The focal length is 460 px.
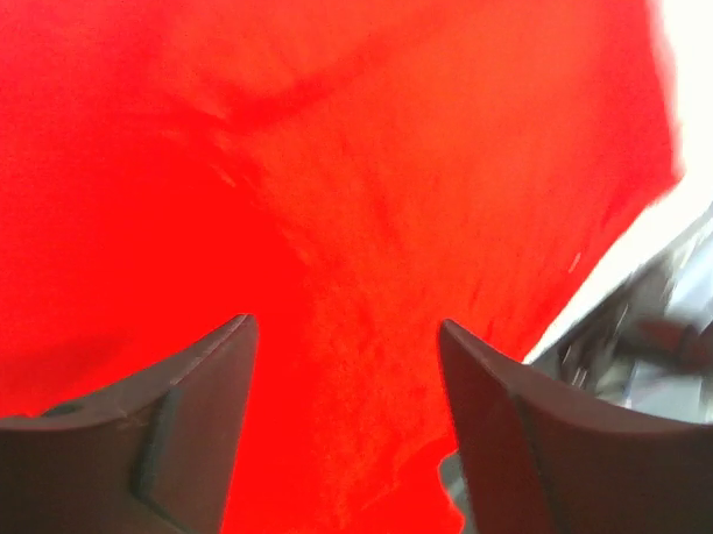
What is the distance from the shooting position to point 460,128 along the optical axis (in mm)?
269

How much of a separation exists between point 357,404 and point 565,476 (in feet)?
0.687

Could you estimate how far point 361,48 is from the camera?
0.218 m

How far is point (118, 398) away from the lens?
0.261ft

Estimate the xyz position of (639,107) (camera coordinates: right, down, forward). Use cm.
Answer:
(24.1, -13.6, 39.2)

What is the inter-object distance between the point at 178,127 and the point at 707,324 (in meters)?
0.440

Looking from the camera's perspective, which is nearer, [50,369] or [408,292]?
[50,369]

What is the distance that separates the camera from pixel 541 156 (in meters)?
0.321

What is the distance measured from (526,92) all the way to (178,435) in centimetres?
29.5

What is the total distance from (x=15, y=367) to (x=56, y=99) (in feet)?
0.310

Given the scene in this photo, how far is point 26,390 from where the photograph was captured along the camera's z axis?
0.161m

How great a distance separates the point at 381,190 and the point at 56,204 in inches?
5.82

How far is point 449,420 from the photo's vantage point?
31.6cm

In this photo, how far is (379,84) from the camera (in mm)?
229

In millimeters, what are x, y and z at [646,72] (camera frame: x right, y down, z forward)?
(244, -164, 387)

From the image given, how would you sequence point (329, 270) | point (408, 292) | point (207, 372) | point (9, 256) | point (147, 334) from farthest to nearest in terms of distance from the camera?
1. point (408, 292)
2. point (329, 270)
3. point (147, 334)
4. point (9, 256)
5. point (207, 372)

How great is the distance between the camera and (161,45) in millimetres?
166

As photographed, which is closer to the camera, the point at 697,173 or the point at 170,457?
the point at 170,457

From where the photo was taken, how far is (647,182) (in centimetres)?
42.6

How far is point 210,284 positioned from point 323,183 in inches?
2.83

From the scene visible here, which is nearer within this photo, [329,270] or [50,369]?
[50,369]

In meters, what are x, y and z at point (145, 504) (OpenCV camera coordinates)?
(-0.034, 0.038, 0.071)

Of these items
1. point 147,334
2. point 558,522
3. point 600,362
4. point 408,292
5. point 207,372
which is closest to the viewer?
point 558,522
